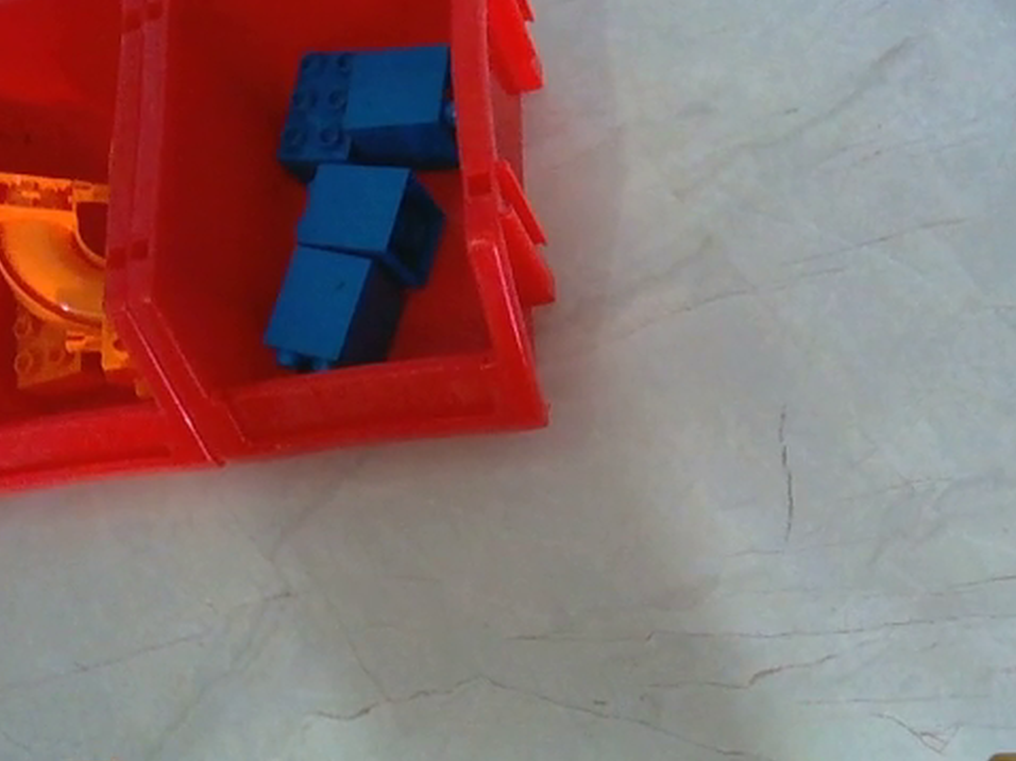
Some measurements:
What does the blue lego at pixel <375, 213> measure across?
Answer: 3.3 cm
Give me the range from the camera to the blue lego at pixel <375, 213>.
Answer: 29.2 cm
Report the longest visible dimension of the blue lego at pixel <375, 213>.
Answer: 4.8 cm
